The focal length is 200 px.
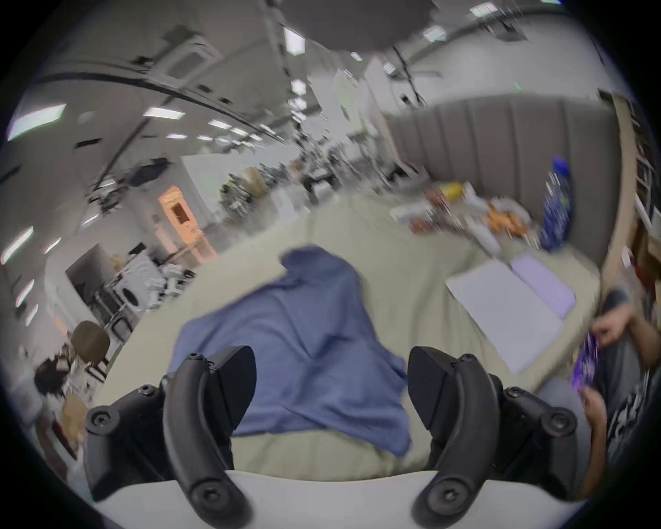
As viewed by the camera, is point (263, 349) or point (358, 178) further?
point (358, 178)

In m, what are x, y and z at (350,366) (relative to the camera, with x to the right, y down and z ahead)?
(0.034, 0.168, 0.296)

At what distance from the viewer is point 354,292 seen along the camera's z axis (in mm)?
428

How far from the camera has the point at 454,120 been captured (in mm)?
456

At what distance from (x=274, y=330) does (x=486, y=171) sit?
0.78 metres

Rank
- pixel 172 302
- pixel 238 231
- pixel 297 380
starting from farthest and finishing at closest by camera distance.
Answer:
pixel 238 231 > pixel 172 302 > pixel 297 380

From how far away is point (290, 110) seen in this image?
5635mm

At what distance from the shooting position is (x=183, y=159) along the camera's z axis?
16.969 ft

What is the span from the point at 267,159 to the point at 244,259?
22.362ft

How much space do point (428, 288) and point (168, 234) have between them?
28.065 ft

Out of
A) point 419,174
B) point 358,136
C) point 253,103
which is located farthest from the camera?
point 253,103

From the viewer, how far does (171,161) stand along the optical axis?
16.990 feet

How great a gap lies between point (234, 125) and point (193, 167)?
217.6cm

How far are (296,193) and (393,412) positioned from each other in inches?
198.23

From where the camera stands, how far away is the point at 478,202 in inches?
19.09

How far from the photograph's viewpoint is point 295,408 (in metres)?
0.26

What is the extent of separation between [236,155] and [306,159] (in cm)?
400.1

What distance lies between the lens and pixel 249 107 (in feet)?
17.47

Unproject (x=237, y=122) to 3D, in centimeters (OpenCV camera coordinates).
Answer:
(-342.5, -527.2, 543.6)

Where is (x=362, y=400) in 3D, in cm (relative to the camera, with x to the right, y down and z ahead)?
(4.6, 19.7, 24.0)

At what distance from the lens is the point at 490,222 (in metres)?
0.41

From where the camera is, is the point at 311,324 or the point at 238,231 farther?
the point at 238,231

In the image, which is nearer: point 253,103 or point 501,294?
point 501,294
